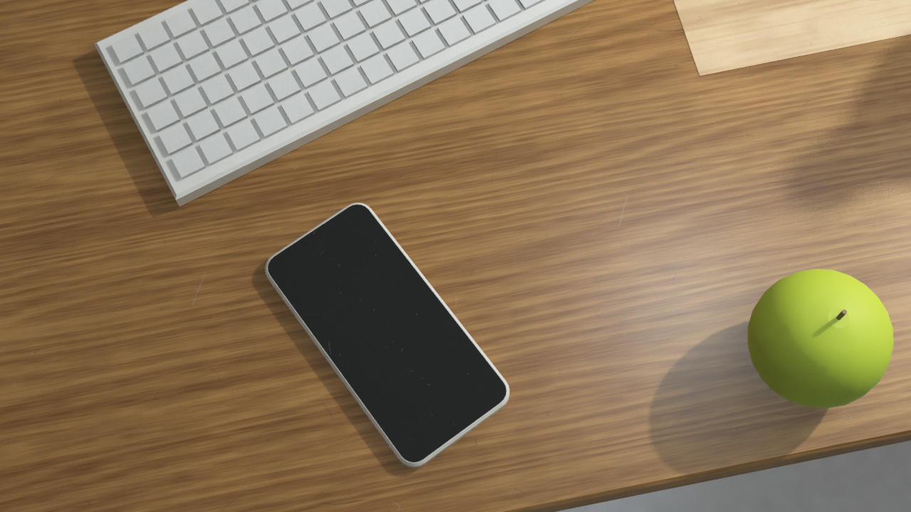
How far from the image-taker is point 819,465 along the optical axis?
1.24 meters

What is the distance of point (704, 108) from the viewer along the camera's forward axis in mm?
723

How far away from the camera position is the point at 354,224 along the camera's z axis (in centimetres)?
68.7

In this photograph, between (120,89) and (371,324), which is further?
(120,89)

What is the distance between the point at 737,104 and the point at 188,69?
0.35 meters

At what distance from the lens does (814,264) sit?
682 millimetres

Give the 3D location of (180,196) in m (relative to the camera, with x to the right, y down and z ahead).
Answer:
(-0.170, -0.037, 0.690)

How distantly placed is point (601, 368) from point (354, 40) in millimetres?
264

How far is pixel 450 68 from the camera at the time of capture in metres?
0.73

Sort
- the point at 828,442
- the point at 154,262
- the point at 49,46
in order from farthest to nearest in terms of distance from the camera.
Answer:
the point at 49,46 > the point at 154,262 > the point at 828,442

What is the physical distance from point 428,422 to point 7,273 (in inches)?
10.89

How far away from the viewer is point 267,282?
68.2cm

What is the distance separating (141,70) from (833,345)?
1.486 ft

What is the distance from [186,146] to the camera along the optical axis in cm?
69.9

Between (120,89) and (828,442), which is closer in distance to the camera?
(828,442)

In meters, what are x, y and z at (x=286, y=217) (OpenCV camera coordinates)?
(-0.105, -0.024, 0.698)

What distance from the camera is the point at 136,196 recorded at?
0.70m
